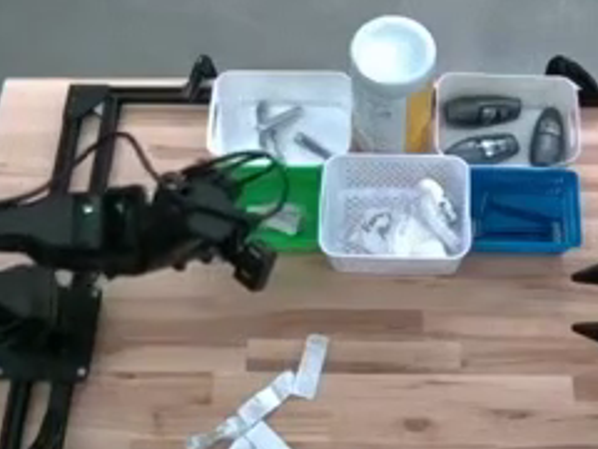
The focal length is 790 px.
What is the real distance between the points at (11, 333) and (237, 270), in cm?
27.5
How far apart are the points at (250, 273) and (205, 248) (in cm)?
5.7
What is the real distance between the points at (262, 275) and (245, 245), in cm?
3.8
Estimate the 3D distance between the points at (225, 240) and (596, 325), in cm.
43.3
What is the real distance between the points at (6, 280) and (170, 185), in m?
0.210
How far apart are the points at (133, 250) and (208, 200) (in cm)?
8.8
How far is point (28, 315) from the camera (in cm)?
89.3
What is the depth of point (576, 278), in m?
0.969
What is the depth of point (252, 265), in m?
0.879
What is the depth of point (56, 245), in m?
0.748
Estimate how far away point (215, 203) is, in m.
0.801
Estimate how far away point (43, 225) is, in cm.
75.2
